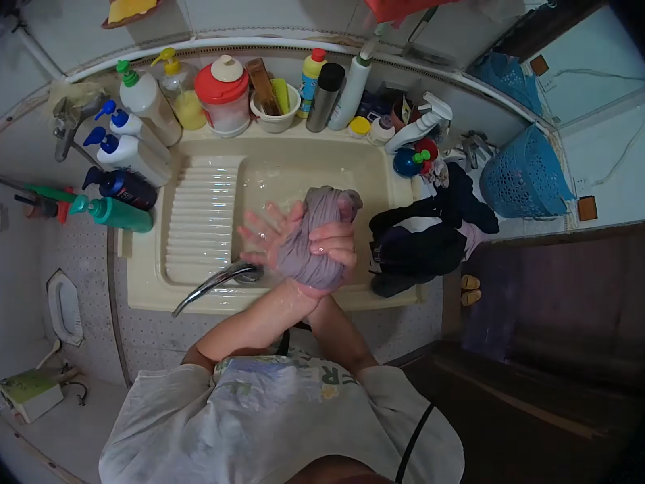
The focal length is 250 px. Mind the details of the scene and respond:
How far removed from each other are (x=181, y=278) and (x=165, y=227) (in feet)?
0.474

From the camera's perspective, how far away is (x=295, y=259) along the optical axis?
10.49 inches

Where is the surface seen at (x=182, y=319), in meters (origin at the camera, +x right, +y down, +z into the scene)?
(-0.790, 0.449, 1.198)

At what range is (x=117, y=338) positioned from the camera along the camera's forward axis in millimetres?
1001

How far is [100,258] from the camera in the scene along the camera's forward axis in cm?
96.5

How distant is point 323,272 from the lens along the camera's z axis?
27.0 cm

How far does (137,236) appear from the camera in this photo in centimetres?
50.9

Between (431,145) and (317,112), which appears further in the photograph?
(431,145)

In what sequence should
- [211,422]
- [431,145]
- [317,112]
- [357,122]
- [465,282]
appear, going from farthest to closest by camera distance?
[465,282]
[431,145]
[357,122]
[317,112]
[211,422]

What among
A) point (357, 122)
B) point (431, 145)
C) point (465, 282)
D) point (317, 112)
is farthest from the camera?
point (465, 282)

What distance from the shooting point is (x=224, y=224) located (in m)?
0.619

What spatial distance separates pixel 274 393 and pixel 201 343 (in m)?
0.155

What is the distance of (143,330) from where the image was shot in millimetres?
1089

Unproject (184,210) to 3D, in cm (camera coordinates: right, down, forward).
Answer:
(-37.4, -8.6, 59.6)

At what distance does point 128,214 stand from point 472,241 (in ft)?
3.360

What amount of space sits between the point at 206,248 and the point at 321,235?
43.1 cm

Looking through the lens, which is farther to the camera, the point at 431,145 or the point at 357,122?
the point at 431,145

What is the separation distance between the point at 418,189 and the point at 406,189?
0.151 feet

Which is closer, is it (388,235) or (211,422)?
(211,422)

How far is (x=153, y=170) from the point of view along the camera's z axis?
0.464 meters

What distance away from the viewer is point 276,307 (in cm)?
32.5

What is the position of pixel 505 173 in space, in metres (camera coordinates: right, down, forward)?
(0.652, -0.236, 0.678)

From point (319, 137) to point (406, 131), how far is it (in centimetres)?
24.1
